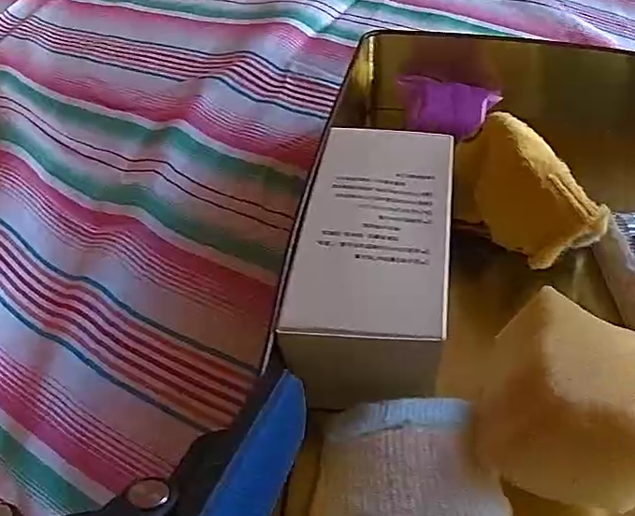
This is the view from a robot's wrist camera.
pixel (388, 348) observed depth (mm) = 169
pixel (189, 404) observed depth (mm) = 219
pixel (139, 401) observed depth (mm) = 222
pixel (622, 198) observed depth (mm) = 260
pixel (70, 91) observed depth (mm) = 365
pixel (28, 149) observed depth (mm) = 314
